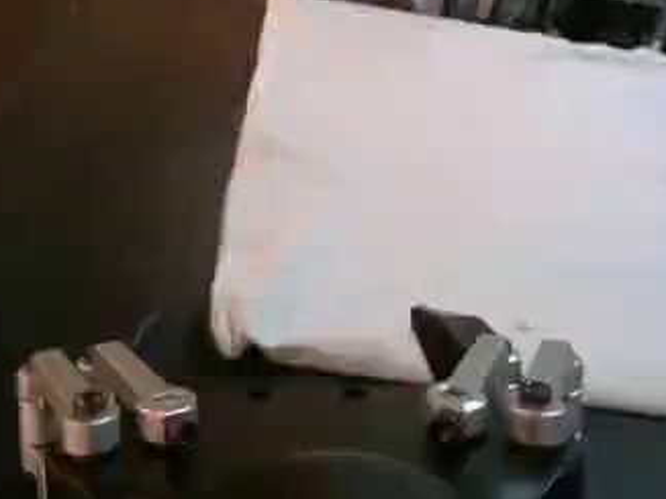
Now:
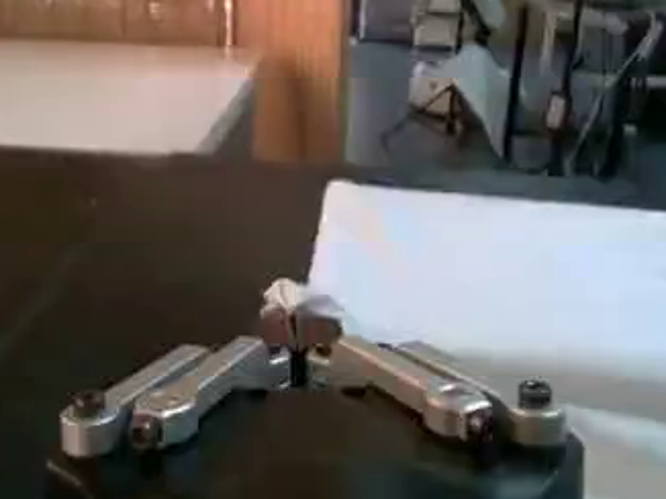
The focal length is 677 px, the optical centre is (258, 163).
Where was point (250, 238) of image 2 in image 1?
[204, 43]
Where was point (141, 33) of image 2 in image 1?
out of view
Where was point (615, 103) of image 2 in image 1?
[540, 0]
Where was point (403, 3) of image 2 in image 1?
out of view
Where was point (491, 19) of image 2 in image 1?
out of view
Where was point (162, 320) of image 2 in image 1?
[135, 86]
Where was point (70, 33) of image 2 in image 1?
out of view
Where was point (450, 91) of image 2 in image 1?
out of view
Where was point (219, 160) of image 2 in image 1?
out of view
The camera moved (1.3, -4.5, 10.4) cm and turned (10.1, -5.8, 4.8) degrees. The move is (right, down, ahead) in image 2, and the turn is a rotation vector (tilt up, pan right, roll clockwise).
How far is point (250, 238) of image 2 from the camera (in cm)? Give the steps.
Match in image 1: (204, 43)
Lens distortion: small
Without the rotation = (204, 43) rotated by (-10.1, 5.8, -4.8) degrees = (268, 166)
Disparity in y = 166 - 238 = -72 px
Pixels from centre = 166 - 163 = 3 px
Depth = (focal length * move down - pixels from centre * move ahead) / disparity = (677 * (-4.5) - 3 * 10.4) / (-72) = (-3046.5 - 31.2) / (-72) = -3077.7 / (-72) = 42.7 cm
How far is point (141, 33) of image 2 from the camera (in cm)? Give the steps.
Match in image 1: out of view, so can't triangulate
Depth by eye: about 132.1 cm
